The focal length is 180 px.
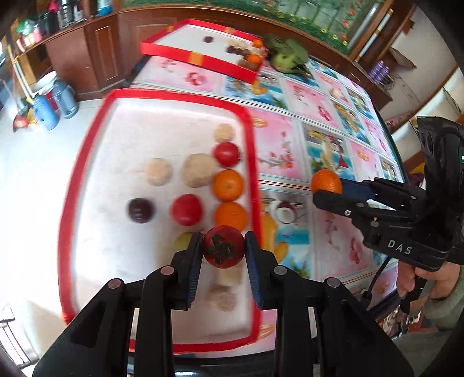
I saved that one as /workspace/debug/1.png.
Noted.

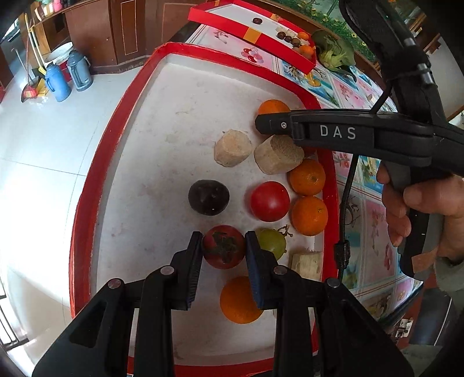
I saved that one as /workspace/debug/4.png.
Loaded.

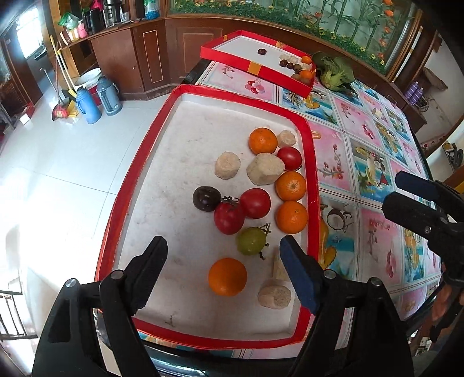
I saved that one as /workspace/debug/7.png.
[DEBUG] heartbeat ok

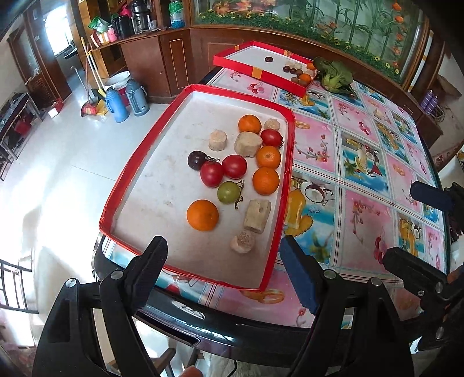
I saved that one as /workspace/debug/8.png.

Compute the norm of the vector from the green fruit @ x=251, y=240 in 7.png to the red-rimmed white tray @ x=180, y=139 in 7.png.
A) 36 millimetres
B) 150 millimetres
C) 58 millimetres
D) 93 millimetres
B
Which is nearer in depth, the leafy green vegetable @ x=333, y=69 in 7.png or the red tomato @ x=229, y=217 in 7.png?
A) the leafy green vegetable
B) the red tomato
B
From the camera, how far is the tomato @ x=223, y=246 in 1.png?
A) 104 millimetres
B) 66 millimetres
A
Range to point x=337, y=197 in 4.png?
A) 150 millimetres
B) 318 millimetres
A
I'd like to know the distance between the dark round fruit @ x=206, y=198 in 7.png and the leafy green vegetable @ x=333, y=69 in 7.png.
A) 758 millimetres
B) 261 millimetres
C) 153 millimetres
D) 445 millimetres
D
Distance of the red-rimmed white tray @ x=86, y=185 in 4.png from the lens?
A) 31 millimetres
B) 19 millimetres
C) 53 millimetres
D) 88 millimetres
D
